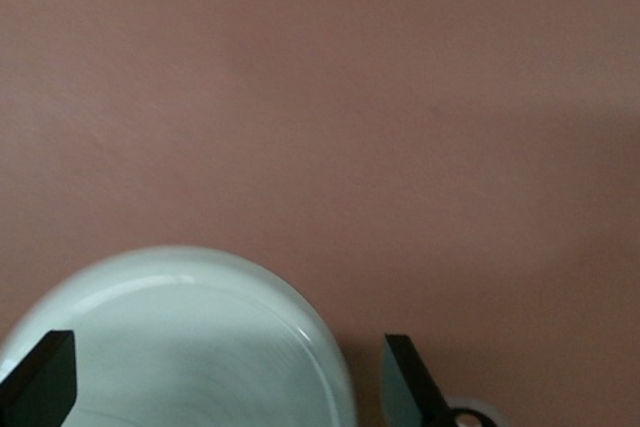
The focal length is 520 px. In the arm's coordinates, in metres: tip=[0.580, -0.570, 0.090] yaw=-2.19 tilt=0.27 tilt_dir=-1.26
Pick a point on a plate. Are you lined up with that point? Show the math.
Plate: pixel (209, 363)
Where the gripper would land: (212, 298)
Error right in the picture ~ -0.002 m
Error up in the picture ~ -0.031 m
Picture right, in the arm's axes = (cos(yaw), sin(yaw)) = (cos(-2.19), sin(-2.19)) = (-0.580, -0.814)
Picture up, in the arm's axes = (-sin(yaw), cos(yaw)) = (0.814, -0.580)
Move = error right * picture right + error up * picture up = -0.002 * (-0.580, -0.814) + (-0.031) * (0.814, -0.580) = (-0.024, 0.020) m
Target = tip + move = (0.580, -0.570) + (-0.024, 0.020) = (0.556, -0.550) m
Distance to move = sqrt((-0.024)**2 + 0.020**2) = 0.031 m
Lined up (within 0.02 m)? 0.031 >= 0.02, so no
